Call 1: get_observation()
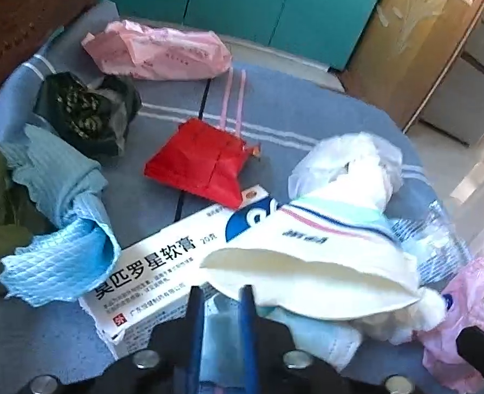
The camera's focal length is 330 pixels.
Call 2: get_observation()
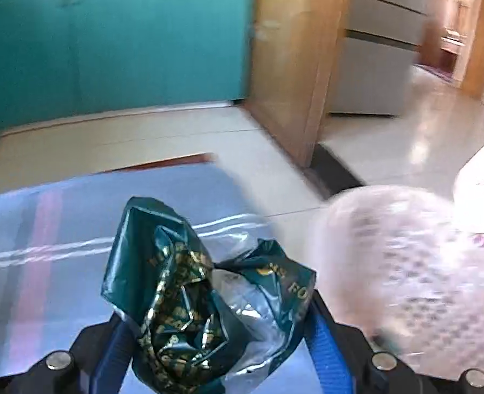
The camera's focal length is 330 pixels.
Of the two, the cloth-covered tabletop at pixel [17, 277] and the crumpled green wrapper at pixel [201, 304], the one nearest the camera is the crumpled green wrapper.
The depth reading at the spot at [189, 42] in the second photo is 1.42m.
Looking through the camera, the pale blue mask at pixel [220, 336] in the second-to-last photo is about 0.13m away.
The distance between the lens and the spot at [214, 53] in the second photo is 1.50m.
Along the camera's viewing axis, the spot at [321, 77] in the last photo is 1.10m out.
